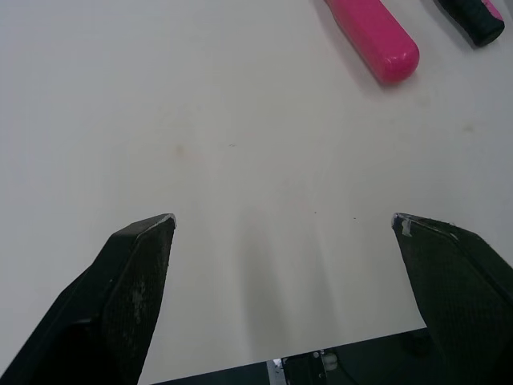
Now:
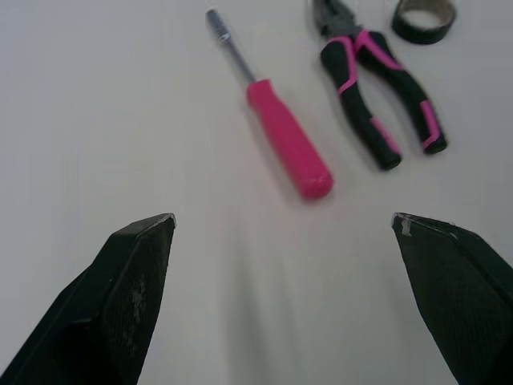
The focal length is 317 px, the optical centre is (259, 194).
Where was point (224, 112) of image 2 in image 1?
[286, 0]
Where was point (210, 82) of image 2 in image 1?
out of view
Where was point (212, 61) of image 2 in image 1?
out of view
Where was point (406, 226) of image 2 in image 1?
on the gripper
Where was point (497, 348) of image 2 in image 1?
on the gripper
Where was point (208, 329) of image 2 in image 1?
[281, 212]
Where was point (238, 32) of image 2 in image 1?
out of view
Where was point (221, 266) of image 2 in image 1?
[291, 153]
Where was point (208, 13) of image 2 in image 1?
out of view
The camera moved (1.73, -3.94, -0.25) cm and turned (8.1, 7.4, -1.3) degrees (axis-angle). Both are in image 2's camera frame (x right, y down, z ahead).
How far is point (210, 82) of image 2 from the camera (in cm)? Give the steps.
Same point in image 1: out of view, so can't triangulate
Depth by eye ~ 23.2 cm
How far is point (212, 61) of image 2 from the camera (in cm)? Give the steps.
Same point in image 1: out of view, so can't triangulate
Depth by eye ~ 24.0 cm
